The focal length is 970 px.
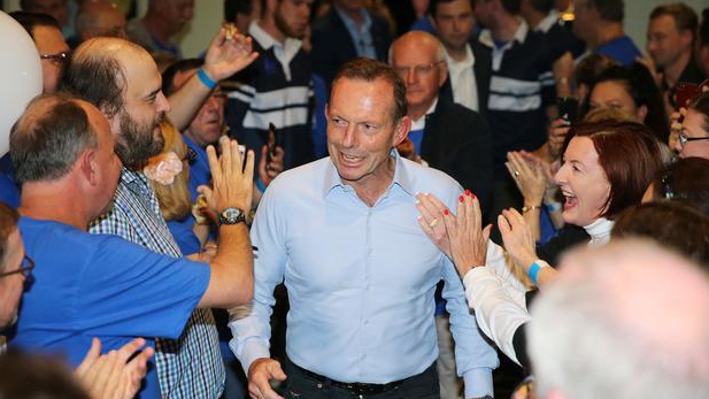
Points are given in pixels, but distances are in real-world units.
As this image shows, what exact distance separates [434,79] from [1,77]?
97.3 inches

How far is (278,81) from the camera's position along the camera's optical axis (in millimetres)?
5638

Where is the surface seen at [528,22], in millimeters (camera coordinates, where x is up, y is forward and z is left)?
(1316, 7188, -1290)

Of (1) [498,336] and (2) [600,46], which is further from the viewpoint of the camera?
(2) [600,46]

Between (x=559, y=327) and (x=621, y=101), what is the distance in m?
3.53

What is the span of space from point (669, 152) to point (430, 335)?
1.34m

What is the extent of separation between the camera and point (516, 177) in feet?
12.9

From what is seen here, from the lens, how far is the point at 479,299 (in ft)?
8.69

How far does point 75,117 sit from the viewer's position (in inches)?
96.3

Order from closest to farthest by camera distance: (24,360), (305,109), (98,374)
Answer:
(24,360), (98,374), (305,109)

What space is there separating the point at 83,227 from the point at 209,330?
2.56 ft

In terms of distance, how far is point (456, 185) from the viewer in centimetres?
312

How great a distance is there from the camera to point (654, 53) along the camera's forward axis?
6.43 metres

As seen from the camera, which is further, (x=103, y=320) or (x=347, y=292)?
(x=347, y=292)

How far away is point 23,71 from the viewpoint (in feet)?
9.57

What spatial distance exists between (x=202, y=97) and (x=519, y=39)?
303 centimetres

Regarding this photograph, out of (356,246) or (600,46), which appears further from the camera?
(600,46)

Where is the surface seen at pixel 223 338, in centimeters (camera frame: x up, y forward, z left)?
(-57, 398, 54)

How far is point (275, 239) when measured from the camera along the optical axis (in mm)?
3006

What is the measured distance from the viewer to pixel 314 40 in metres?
6.93

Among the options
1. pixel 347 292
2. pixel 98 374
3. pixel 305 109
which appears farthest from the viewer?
pixel 305 109

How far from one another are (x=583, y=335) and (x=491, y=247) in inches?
68.5

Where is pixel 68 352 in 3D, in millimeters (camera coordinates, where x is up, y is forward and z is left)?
(-371, 2348, 695)
